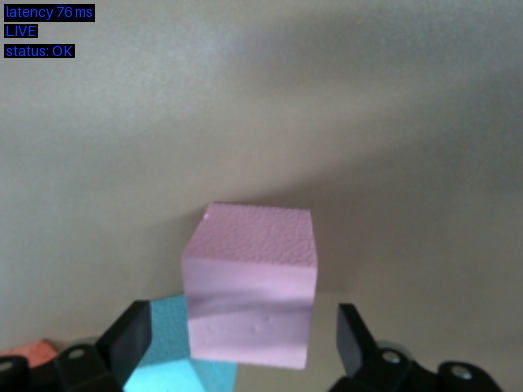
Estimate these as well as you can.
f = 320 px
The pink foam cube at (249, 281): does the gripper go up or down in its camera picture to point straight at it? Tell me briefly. Up, in its own frame.
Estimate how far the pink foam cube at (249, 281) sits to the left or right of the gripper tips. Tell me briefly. 4 mm to the right to line up with the pink foam cube at (249, 281).
